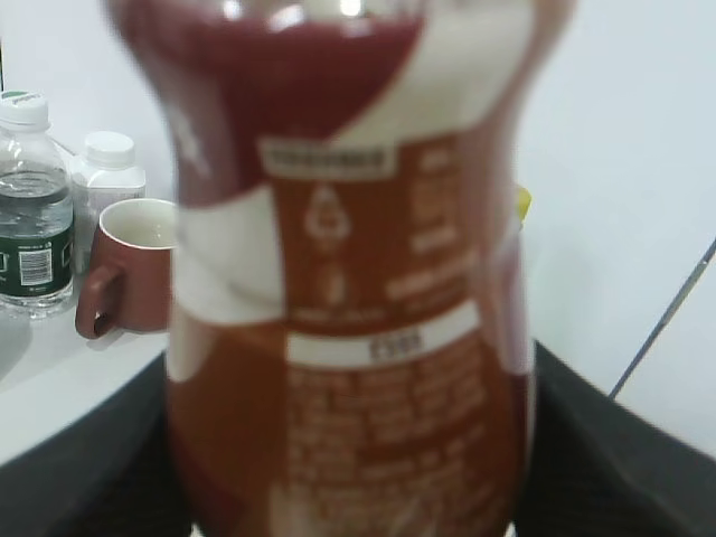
Question: What's the depth to the spot at pixel (86, 460)?
Answer: 7.0 centimetres

Question: Which of the spot at pixel (140, 441) and the spot at pixel (159, 270) is at the greater distance from the camera?
Answer: The spot at pixel (159, 270)

Question: Camera distance of the spot at pixel (676, 352)?
Answer: 50.0 centimetres

